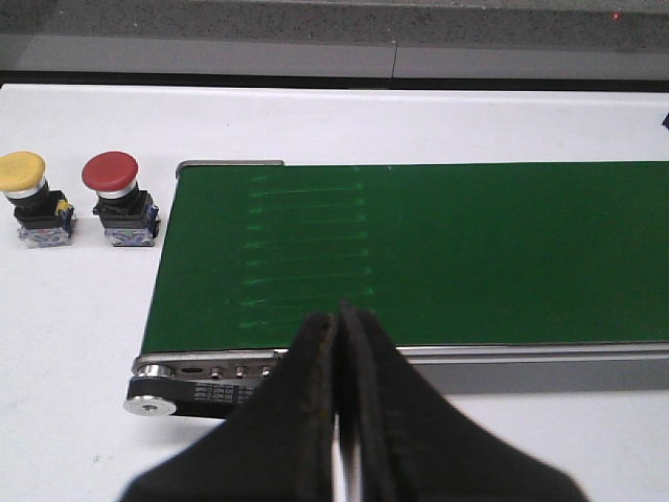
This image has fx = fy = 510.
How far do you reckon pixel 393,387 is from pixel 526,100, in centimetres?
53.3
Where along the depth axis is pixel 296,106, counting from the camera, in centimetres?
53.6
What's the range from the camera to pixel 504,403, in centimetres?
34.6
